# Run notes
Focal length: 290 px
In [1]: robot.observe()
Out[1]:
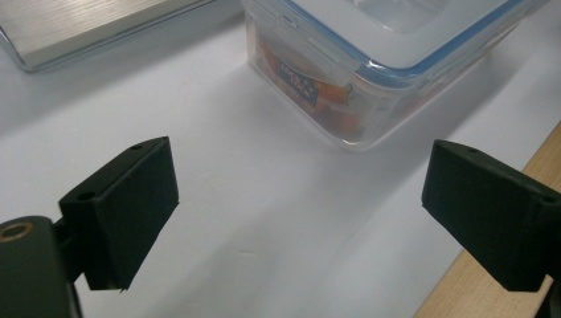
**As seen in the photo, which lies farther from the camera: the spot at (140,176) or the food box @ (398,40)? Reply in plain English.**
It would be the food box @ (398,40).

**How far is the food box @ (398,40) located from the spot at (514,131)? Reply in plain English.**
Somewhere around 13.0 centimeters.

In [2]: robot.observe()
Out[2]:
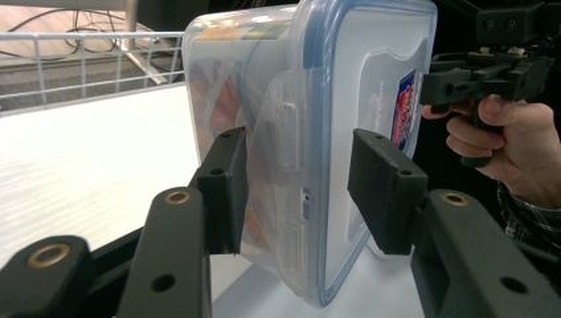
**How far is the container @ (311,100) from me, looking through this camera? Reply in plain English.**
Roughly 10.3 centimeters.

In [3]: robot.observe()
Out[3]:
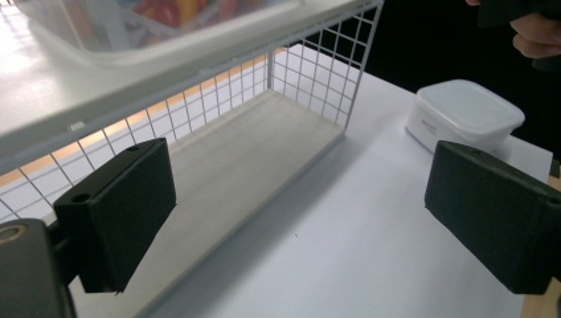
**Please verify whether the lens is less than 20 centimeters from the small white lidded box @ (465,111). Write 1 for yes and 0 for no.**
0

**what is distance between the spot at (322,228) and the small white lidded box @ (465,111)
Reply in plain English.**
Around 25.4 centimeters.

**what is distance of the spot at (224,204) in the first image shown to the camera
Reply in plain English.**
Looks like 15.5 centimeters.

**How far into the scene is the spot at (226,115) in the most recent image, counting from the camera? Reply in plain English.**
Its depth is about 42.8 centimeters.

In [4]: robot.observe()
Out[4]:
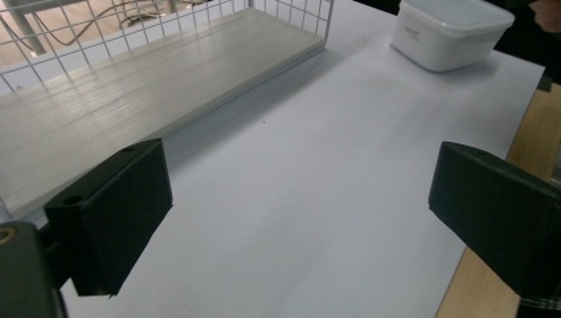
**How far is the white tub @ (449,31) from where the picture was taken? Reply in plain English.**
That's 34.0 centimeters.

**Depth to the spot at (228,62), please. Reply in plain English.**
About 34.9 centimeters from the camera.

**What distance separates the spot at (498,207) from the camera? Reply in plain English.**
Its depth is about 7.2 centimeters.

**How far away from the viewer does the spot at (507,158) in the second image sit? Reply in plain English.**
That's 27.3 centimeters.

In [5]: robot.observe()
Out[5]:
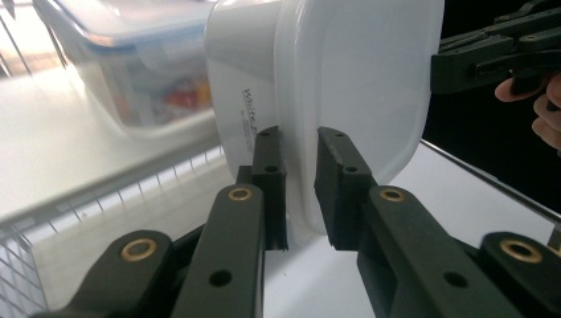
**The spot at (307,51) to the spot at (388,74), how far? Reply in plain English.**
8.0 centimeters

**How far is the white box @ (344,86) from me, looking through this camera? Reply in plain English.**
The camera is 13.9 centimeters from the white box @ (344,86).

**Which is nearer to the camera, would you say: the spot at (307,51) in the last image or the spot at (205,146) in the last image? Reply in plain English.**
The spot at (307,51) in the last image is nearer the lens.

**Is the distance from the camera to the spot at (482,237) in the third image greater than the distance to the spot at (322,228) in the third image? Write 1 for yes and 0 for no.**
0

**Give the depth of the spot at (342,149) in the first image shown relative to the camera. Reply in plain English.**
Roughly 17.9 centimeters from the viewpoint.

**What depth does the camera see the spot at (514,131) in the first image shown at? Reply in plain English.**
Maybe 19.8 centimeters.

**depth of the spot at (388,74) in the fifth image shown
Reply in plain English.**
Looks like 16.3 centimeters.

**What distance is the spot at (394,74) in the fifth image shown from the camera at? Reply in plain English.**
It's 16.6 centimeters away.

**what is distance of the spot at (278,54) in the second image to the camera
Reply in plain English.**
Around 10.9 centimeters.

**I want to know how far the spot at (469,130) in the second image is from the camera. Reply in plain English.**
Close to 27.4 centimeters.

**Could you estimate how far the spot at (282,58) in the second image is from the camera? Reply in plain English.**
I'd estimate 10.7 centimeters.

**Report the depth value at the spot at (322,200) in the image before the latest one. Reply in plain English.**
I'd say 24.1 centimeters.

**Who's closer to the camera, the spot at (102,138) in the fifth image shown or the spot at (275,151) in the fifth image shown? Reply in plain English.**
The spot at (275,151) in the fifth image shown is closer to the camera.

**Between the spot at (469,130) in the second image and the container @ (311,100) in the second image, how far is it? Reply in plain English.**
My estimate is 24.1 centimeters.

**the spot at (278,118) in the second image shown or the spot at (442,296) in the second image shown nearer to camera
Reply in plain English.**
I'd say the spot at (442,296) in the second image shown.

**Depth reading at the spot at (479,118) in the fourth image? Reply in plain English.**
Close to 33.0 centimeters.

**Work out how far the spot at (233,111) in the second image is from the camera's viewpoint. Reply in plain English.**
I'd estimate 14.2 centimeters.

